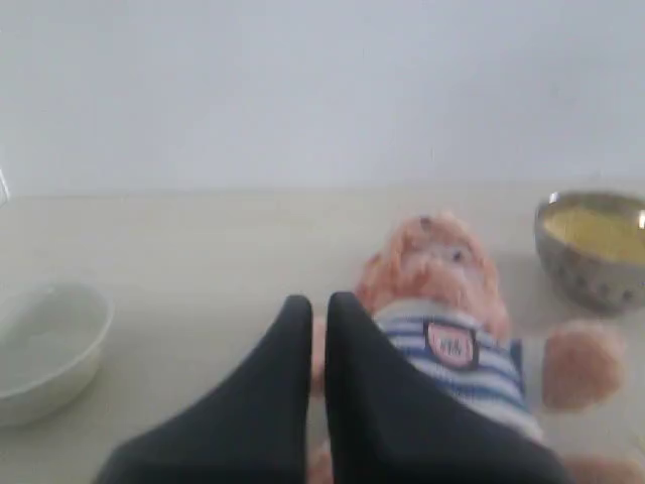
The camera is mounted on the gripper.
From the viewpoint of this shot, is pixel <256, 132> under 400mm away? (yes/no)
no
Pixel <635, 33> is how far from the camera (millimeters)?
584mm
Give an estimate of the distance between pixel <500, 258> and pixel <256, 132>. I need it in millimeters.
347mm
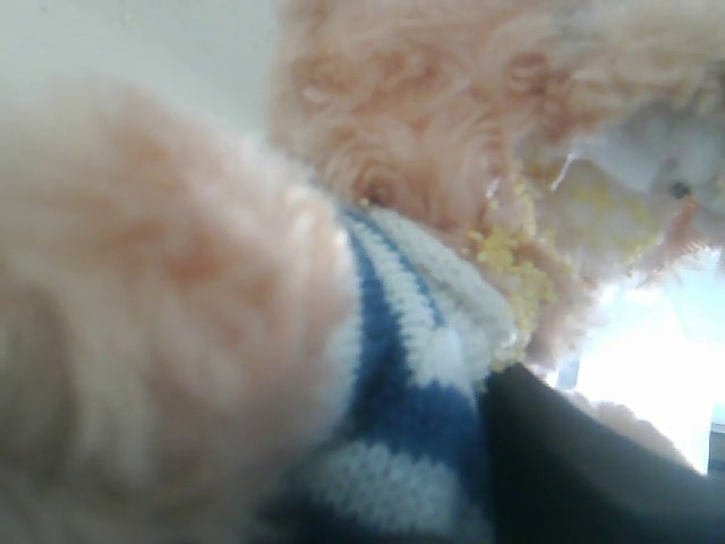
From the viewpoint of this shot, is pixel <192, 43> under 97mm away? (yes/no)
no
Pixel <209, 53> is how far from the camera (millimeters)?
232mm
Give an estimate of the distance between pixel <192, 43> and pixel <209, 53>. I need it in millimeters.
8mm
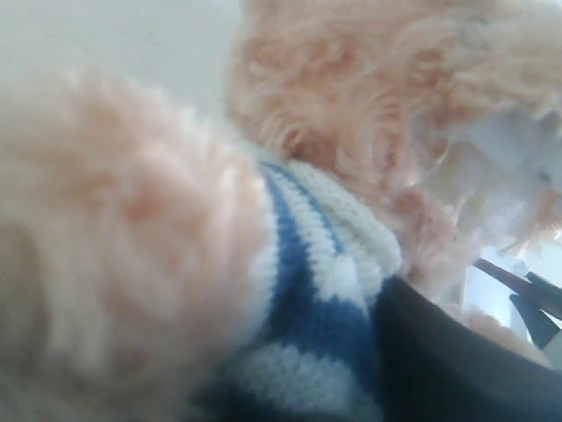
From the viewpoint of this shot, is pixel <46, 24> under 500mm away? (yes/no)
yes
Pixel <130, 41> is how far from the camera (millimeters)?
252mm
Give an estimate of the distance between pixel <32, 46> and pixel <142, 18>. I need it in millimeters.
69mm
